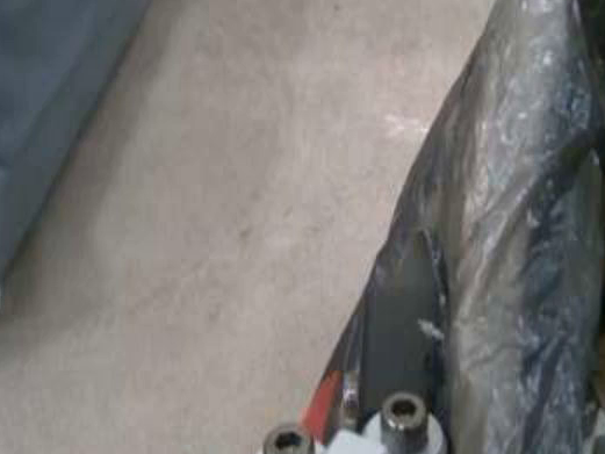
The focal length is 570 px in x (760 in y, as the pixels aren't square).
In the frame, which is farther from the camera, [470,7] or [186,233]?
[470,7]

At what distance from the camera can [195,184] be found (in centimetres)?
73.0

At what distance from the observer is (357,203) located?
682 mm

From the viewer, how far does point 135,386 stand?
1.927 ft

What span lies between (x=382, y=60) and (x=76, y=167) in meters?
0.427

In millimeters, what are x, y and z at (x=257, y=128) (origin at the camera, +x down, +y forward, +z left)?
(-97, 775, 57)

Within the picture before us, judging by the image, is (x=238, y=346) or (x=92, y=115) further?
(x=92, y=115)

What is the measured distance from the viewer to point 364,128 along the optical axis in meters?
0.752

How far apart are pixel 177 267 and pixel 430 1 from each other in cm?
51.2

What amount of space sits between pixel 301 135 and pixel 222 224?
0.477 ft

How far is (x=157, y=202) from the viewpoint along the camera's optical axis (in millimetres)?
720

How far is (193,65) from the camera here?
0.862 m

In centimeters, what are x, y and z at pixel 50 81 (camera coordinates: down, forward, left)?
(-11.5, 65.0, 26.6)

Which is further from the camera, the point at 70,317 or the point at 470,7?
the point at 470,7

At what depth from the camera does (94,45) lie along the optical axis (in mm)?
795

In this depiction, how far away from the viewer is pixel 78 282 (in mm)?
667

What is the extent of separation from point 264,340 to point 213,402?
0.229ft

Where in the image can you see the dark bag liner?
[517,233]
